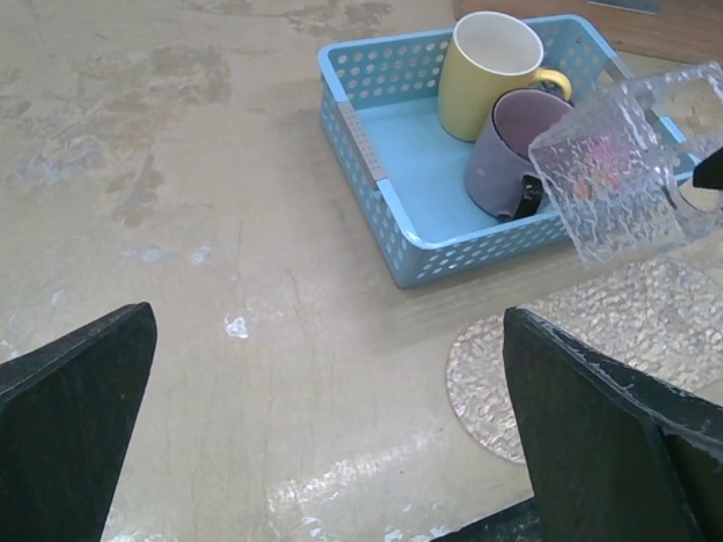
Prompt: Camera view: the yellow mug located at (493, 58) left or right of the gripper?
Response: right

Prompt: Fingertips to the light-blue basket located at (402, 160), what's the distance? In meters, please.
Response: 0.416 m

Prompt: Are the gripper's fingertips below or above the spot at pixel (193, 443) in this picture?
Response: above

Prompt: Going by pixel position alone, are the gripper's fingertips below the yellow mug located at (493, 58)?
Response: yep

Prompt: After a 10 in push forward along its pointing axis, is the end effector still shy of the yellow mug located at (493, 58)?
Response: yep

